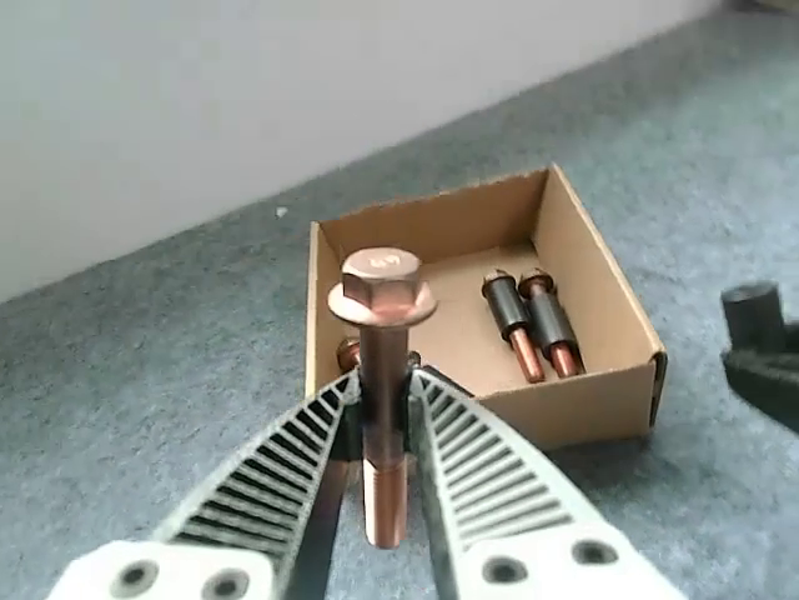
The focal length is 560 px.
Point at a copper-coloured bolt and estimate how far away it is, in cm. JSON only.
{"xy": [537, 284], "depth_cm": 32.1}
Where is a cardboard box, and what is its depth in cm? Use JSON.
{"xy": [517, 224], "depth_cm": 36.9}
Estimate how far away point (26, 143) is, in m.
0.397
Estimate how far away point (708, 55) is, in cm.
49.9
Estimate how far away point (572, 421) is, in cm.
25.4
